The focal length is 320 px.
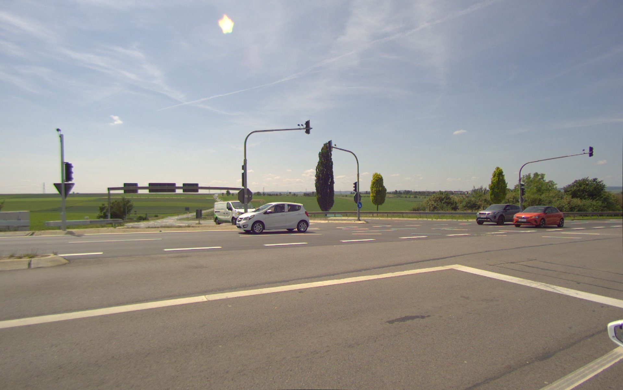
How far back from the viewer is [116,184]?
56538mm

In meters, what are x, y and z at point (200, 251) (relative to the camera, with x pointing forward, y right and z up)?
(8.36, -2.98, -1.35)

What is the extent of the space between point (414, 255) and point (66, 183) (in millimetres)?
15455

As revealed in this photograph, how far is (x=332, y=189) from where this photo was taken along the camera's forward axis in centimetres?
5114

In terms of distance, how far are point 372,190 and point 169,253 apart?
3746 cm

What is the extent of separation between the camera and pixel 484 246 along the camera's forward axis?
1033 centimetres

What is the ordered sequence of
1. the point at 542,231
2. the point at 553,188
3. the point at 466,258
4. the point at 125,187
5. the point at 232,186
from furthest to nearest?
the point at 232,186
the point at 125,187
the point at 553,188
the point at 542,231
the point at 466,258

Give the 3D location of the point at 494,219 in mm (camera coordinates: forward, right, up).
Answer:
(25099, 14209, -1661)

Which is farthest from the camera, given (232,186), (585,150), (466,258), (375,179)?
(232,186)

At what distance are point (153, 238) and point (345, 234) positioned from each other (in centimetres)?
744

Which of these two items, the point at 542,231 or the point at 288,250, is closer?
the point at 288,250

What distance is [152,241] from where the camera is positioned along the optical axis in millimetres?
10486

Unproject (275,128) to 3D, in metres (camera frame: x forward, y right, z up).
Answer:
(20.21, -2.43, 4.19)

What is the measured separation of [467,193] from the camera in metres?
49.5

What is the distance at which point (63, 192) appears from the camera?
48.0 feet

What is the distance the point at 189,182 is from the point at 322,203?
30.0 m

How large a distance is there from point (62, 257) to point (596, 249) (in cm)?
1444

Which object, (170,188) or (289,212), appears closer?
(289,212)

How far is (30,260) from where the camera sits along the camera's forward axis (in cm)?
619

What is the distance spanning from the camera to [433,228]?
57.1 feet

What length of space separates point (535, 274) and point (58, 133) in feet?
60.6

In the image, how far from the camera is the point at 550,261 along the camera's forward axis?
7911 millimetres

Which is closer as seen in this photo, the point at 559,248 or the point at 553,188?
the point at 559,248
